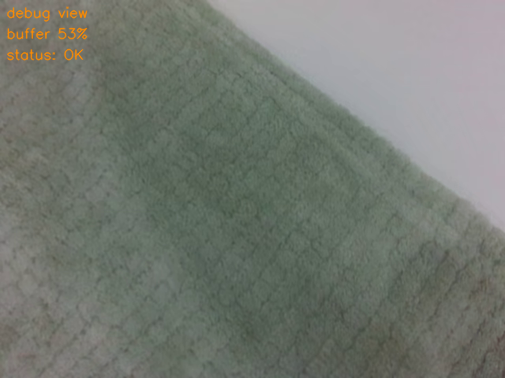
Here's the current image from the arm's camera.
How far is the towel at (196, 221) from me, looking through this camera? 0.210 metres.
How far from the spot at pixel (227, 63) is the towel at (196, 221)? 0.086 metres.
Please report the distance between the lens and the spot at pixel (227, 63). 0.243 metres.
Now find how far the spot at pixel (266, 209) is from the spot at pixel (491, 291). 0.099 metres.
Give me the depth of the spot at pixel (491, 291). 0.200 metres.
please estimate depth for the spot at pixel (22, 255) 0.205 metres.
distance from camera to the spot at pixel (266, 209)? 0.213 metres.
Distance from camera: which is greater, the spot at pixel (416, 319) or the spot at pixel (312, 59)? The spot at pixel (312, 59).
